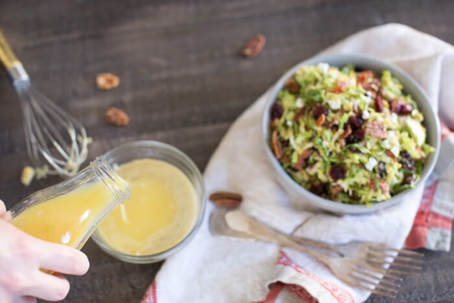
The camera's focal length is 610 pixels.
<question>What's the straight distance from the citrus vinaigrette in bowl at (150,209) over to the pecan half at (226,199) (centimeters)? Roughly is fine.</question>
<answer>The distance of the citrus vinaigrette in bowl at (150,209) from the pecan half at (226,199) is about 7 cm.</answer>
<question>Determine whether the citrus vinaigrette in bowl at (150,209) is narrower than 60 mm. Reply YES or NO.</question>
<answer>NO</answer>
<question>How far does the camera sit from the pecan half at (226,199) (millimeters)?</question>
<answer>The distance between the lens and the pecan half at (226,199) is 575 mm.</answer>
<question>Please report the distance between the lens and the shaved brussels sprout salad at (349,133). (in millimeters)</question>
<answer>Seen from the camera, the shaved brussels sprout salad at (349,133) lies at a depth of 522 mm.</answer>
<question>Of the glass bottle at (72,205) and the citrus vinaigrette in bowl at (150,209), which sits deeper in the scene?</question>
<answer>Of the glass bottle at (72,205) and the citrus vinaigrette in bowl at (150,209), the one farther from the camera is the citrus vinaigrette in bowl.</answer>
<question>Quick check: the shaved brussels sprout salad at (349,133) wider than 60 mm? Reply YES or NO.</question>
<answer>YES</answer>
